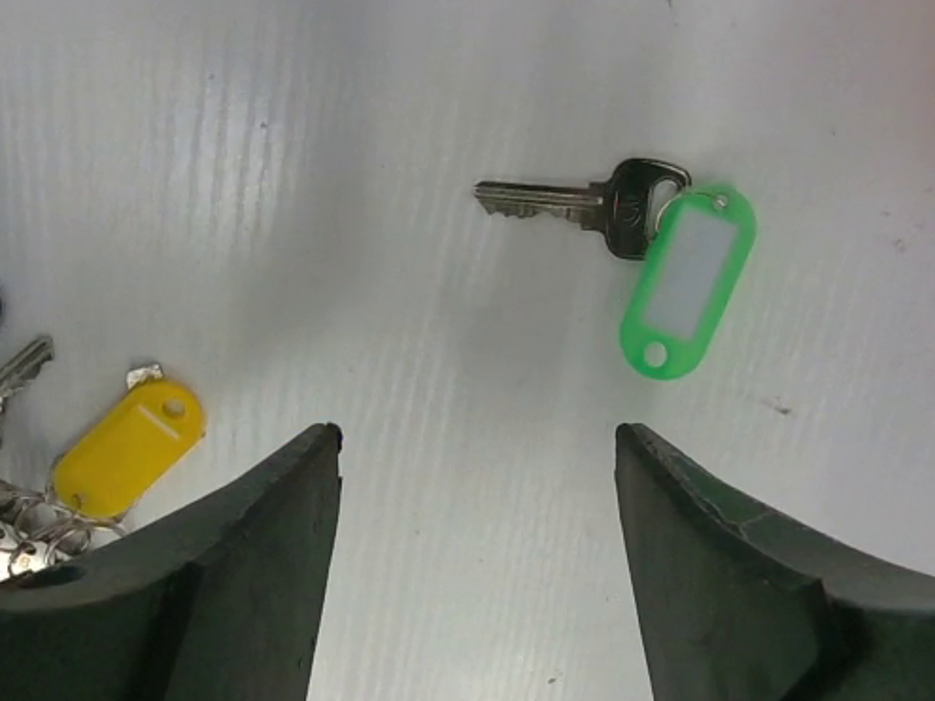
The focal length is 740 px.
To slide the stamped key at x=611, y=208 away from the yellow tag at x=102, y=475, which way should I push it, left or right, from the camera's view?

right

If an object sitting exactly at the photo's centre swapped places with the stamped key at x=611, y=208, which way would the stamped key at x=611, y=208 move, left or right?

left

